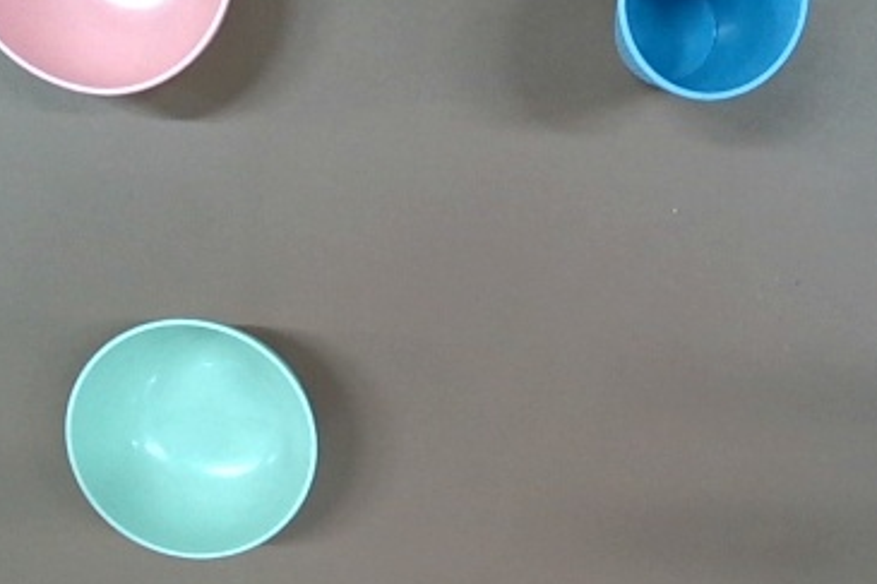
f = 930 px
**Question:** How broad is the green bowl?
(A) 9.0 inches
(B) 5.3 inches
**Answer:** B

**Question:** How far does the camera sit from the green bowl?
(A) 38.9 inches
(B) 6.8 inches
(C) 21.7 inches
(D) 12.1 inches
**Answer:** C

